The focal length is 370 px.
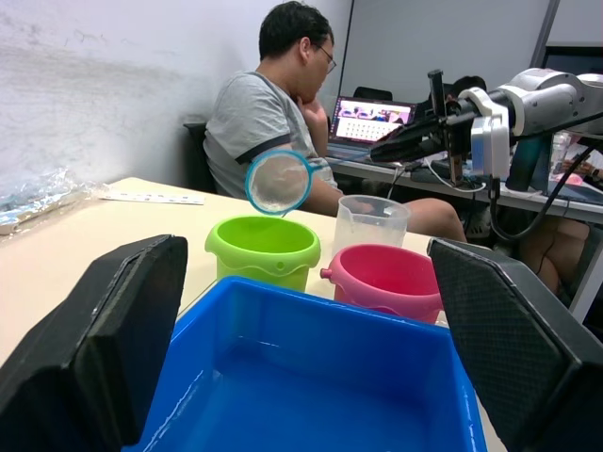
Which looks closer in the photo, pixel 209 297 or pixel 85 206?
pixel 209 297

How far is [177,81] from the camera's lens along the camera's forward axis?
1.025 metres

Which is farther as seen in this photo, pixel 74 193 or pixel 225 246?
pixel 74 193

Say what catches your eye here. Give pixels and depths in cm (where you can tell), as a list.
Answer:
- clear cup (371, 220)
- seated person (268, 103): 98.5 cm

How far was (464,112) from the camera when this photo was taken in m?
0.347

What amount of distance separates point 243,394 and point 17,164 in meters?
0.602

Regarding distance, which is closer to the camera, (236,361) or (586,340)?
(586,340)

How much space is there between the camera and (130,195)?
77.4cm

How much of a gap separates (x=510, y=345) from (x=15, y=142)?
0.778m

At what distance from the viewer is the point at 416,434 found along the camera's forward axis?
0.270 m

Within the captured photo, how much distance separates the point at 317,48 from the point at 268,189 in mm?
770

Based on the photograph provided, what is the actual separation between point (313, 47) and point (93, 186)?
0.692 meters

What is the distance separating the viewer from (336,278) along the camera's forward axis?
0.356 metres

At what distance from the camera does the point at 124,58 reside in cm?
82.8

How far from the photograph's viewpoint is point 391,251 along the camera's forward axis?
406 mm

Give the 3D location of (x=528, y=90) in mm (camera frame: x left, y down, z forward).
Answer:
(-232, -133, 370)

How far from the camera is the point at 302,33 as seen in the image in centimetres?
102.2

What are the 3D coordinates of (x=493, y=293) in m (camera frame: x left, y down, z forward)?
(-0.037, 0.013, 0.069)
